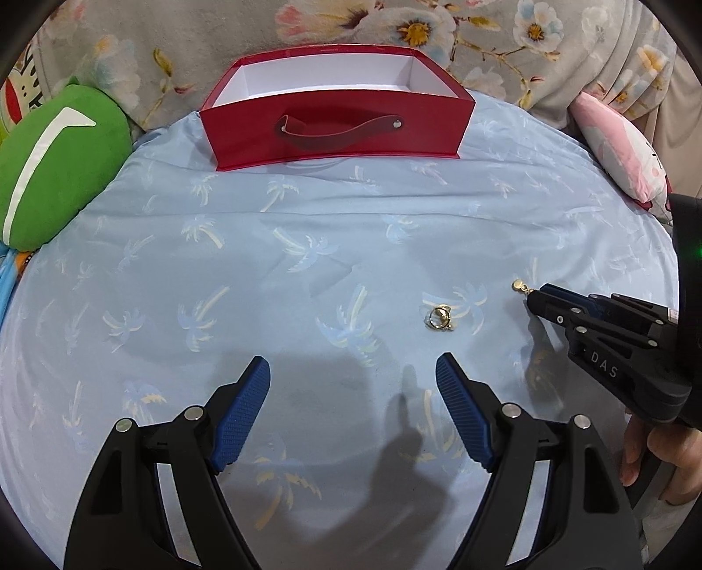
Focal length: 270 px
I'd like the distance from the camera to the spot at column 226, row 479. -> Approximately 0.106 m.
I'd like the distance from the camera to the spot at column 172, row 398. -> Approximately 0.131 m.
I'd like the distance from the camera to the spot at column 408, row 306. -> Approximately 0.178 m.
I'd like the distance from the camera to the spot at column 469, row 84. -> Approximately 0.456 m.
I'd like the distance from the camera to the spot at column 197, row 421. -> Approximately 0.065 m.
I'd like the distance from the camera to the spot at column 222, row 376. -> Approximately 0.144 m.
